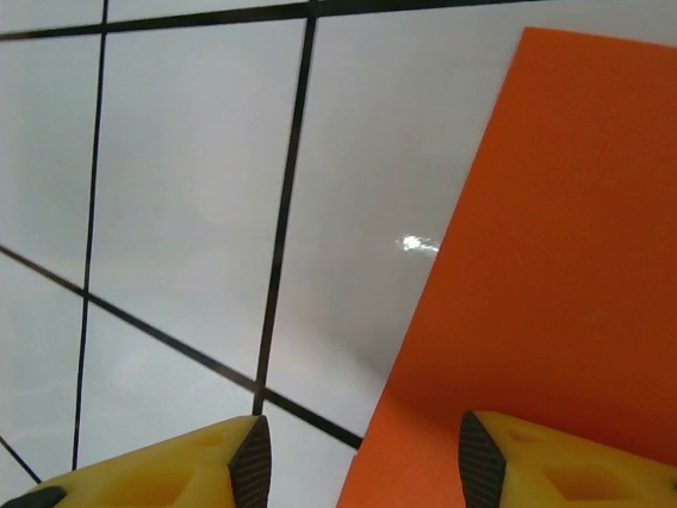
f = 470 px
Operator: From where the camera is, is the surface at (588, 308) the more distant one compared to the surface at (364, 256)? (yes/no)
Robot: no
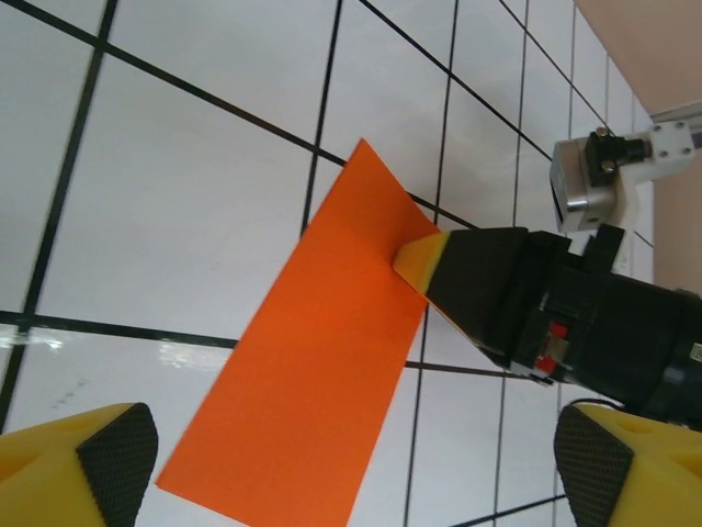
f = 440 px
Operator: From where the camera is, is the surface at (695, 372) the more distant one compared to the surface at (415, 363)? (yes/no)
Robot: no
